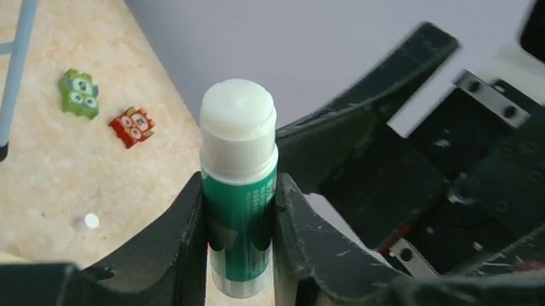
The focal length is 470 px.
How wide do my fingers need to spread to hold the green glue stick (centimetres)?
1.8
How long is it, the white cap at x=236, y=110 (centimetres)?
2.4
Ignore everything else; how wide is the white cap at x=236, y=110 (centimetres)?
1.7
